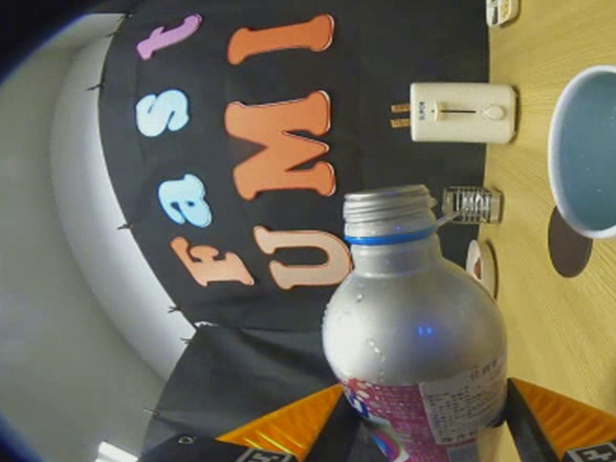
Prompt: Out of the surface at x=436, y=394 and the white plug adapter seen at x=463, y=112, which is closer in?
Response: surface at x=436, y=394

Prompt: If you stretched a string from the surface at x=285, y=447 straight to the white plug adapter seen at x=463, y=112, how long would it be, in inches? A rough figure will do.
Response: 19

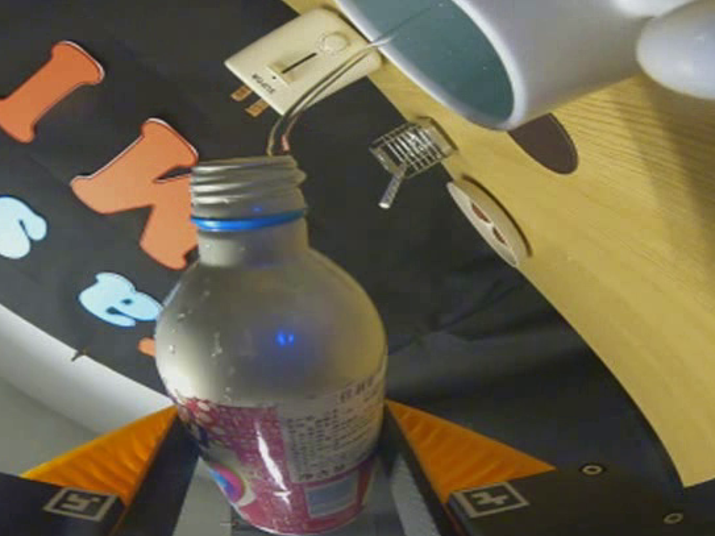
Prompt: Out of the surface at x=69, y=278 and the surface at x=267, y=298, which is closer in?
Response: surface at x=267, y=298

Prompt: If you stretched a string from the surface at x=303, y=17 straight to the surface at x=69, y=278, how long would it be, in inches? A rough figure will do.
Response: 37

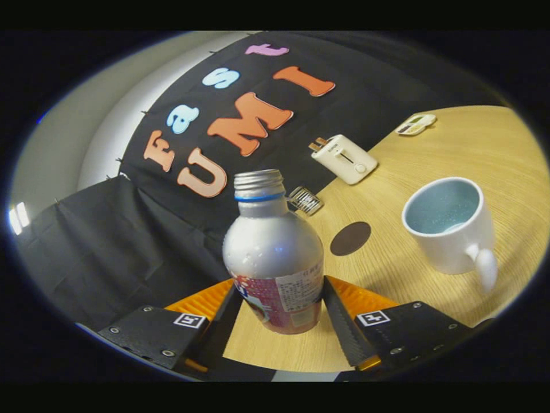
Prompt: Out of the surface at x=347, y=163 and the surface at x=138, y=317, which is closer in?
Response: surface at x=138, y=317

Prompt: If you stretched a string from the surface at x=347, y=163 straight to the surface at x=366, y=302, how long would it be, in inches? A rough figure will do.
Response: 18

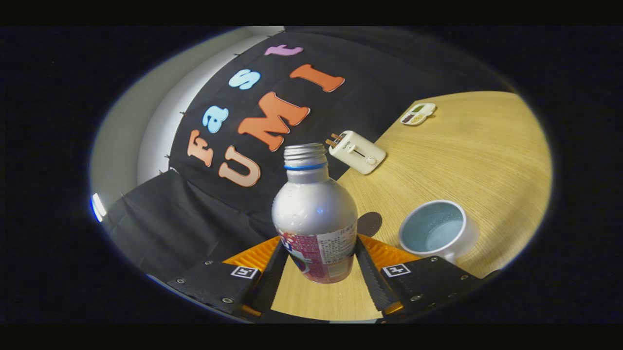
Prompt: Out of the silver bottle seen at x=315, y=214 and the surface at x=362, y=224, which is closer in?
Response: silver bottle seen at x=315, y=214

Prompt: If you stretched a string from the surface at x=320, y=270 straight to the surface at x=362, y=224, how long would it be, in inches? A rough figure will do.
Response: 11

